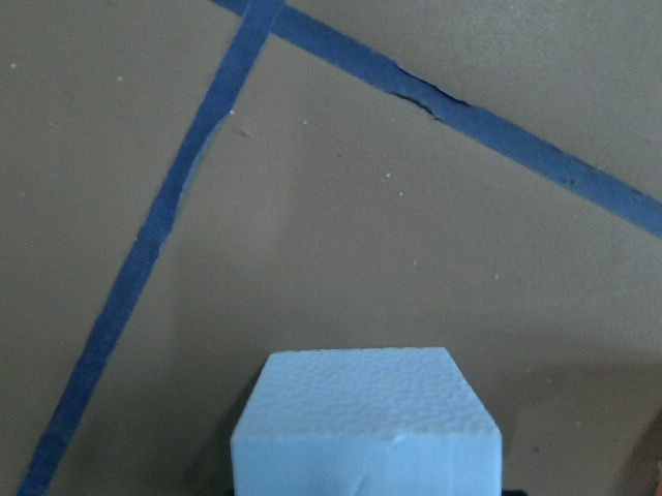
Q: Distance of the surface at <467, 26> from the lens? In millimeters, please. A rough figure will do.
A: It's roughly 149 mm from the lens.
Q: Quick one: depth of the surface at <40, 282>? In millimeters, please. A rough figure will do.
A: That's 162 mm.
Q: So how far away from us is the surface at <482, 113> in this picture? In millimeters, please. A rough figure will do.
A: Close to 152 mm.
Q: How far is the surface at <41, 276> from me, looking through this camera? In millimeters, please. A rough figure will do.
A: 161 mm from the camera.
